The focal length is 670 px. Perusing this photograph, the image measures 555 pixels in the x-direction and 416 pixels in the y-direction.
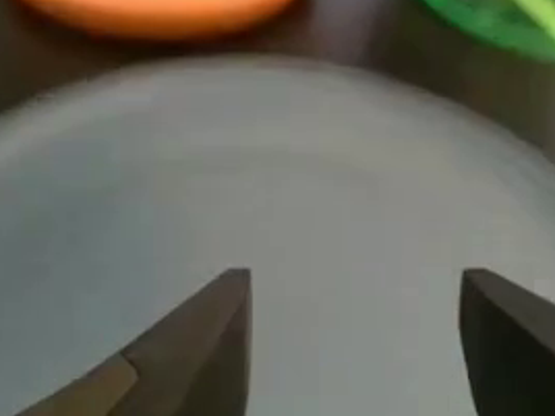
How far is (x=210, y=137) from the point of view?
0.913 feet

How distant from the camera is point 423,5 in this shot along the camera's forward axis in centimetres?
36.4

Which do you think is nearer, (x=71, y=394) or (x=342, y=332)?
(x=71, y=394)

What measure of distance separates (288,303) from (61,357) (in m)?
0.073

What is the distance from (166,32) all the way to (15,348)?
6.81 inches

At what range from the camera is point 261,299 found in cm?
22.4

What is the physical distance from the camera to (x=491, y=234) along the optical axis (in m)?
0.253

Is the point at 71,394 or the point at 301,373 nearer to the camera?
the point at 71,394

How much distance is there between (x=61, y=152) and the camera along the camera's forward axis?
0.872ft

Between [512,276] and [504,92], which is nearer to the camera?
[512,276]

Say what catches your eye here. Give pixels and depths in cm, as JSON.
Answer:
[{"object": "blue plate", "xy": [338, 245], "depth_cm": 24.3}]

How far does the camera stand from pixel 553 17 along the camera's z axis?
36.0 cm

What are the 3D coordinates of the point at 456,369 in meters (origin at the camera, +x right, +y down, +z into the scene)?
(0.057, 0.051, 0.213)

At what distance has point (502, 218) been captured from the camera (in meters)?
0.260

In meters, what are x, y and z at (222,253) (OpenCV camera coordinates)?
(-0.019, 0.016, 0.238)

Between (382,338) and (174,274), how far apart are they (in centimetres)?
7.3

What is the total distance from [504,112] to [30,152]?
0.208m

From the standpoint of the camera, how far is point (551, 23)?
1.164ft
